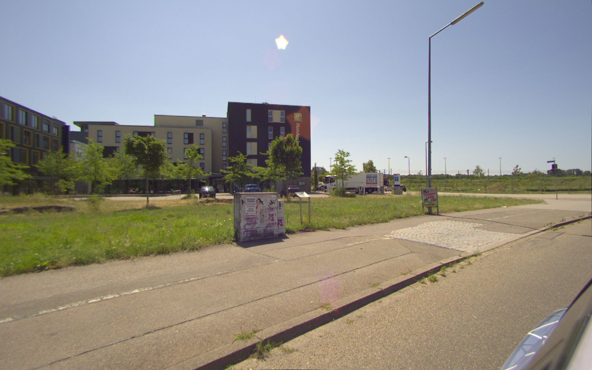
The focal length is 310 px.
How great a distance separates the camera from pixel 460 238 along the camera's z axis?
8087 millimetres

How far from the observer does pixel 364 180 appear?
49.5 metres

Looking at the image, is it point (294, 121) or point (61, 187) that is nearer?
point (294, 121)

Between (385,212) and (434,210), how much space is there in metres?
2.91

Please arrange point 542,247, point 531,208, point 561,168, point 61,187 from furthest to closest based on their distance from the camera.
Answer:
point 61,187 → point 561,168 → point 531,208 → point 542,247

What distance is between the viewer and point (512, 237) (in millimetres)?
8356

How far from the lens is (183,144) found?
6304 centimetres

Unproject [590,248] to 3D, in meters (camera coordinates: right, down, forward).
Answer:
(7.01, 1.51, 7.20)

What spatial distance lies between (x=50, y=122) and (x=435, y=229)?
3117 inches

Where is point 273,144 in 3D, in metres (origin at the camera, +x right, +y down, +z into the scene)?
(-1.60, -3.14, 27.09)

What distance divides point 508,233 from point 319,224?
5.63m

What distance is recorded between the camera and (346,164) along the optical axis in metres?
39.0

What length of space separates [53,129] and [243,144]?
142 feet

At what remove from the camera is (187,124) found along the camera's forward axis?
6622cm

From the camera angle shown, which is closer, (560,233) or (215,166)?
(560,233)

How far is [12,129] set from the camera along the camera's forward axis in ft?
174

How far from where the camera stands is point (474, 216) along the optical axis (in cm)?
1256

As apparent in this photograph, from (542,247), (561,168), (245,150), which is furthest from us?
(245,150)

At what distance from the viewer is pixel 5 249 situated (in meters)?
6.03

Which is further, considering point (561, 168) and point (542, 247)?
point (561, 168)

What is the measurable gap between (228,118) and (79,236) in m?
49.1

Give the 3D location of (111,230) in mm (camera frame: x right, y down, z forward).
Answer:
(-5615, 1460, 9511)

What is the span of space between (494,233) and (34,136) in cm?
7546
